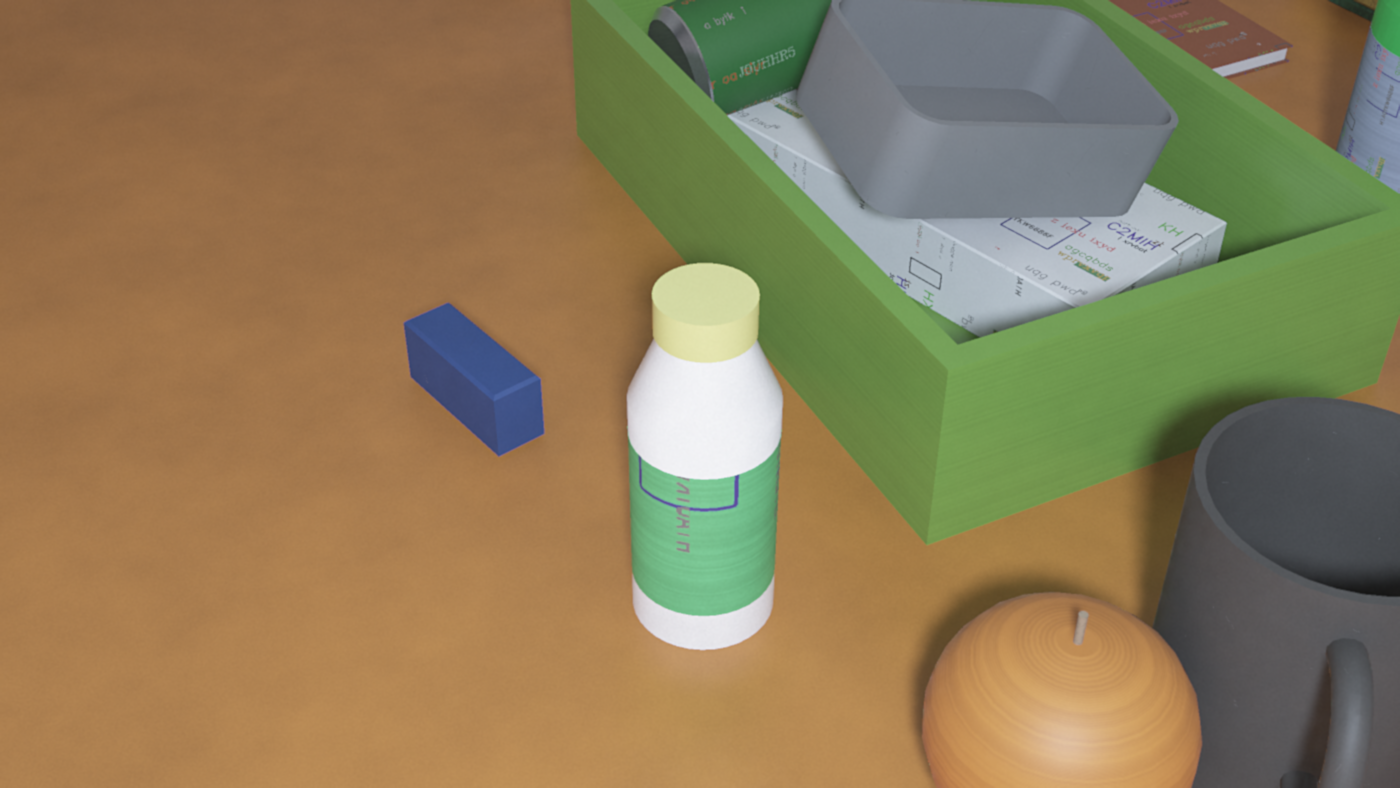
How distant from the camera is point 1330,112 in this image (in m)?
0.795

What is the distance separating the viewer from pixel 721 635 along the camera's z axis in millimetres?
527

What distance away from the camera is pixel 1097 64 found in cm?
66.8

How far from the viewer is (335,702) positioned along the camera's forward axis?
51.3 cm

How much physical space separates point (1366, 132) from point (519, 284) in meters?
0.346

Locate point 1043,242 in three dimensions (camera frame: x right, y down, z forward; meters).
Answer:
(0.130, -0.057, 0.637)

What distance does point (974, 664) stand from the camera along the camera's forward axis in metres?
0.446

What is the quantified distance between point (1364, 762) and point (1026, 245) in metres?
0.271

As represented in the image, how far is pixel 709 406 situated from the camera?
474 mm

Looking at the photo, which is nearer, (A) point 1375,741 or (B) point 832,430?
(A) point 1375,741

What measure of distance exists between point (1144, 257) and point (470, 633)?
0.286 m

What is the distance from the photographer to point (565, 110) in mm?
793

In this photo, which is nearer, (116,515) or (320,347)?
(116,515)

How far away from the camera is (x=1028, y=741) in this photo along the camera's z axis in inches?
16.90

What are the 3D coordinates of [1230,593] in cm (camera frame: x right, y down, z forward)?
(13.9, 5.2, 44.2)

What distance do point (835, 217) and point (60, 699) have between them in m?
0.345

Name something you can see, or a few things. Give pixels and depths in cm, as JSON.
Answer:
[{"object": "bottle", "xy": [704, 462], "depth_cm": 48.1}]

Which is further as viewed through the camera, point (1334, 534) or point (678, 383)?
point (1334, 534)
